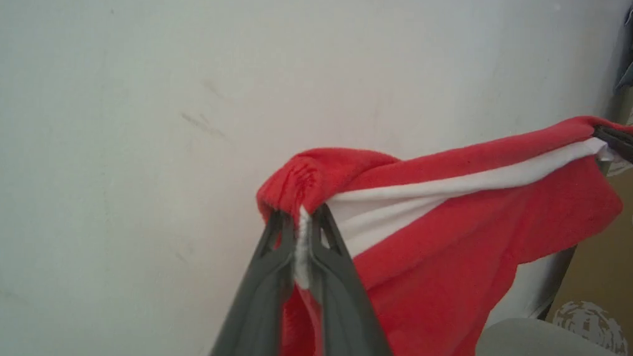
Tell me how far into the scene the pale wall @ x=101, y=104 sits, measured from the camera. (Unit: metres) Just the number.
0.152

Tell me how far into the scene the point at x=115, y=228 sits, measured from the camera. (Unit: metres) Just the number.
0.177

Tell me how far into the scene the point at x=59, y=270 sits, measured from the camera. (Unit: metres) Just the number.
0.167

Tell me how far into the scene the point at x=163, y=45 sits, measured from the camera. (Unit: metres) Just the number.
0.160

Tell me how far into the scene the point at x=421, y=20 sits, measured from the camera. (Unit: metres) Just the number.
0.282

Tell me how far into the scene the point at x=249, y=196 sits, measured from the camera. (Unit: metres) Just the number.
0.225

